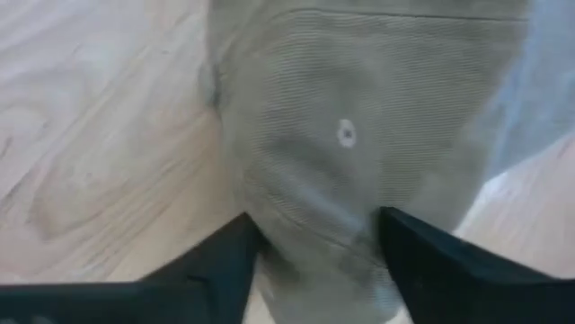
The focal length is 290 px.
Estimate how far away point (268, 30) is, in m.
0.10
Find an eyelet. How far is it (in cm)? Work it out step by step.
Pixel: (346, 133)
Edge pixels: (346, 120), (346, 148)
Apparent size = 148 - 120 = 28 px
Physical size ~ 1.0 cm
Distance = focal length * physical size / apparent size = 290 * 1.0 / 28 = 10.4 cm
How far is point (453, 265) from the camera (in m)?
0.07
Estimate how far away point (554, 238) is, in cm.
20.7
